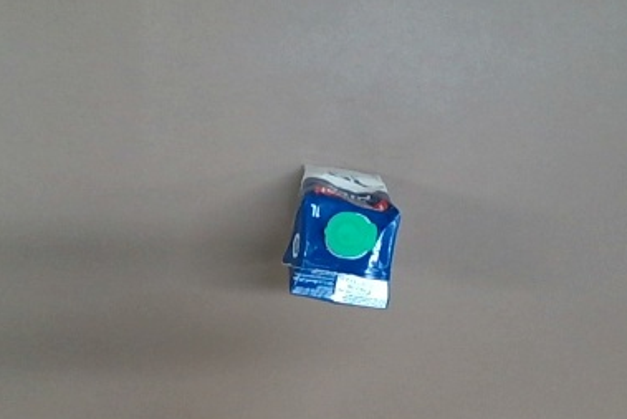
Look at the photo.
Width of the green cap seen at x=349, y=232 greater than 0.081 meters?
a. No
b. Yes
a. No
